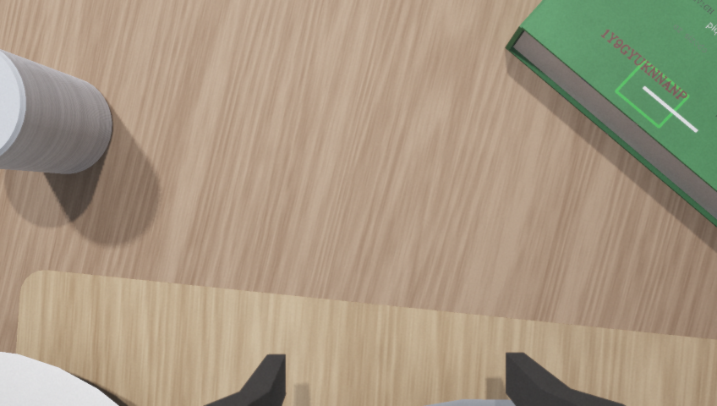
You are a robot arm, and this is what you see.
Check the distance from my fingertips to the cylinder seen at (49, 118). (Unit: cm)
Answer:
15.8
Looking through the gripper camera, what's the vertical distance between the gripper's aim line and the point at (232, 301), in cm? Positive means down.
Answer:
-1.1
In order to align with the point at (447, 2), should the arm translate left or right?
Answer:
right
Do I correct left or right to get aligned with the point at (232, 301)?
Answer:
left
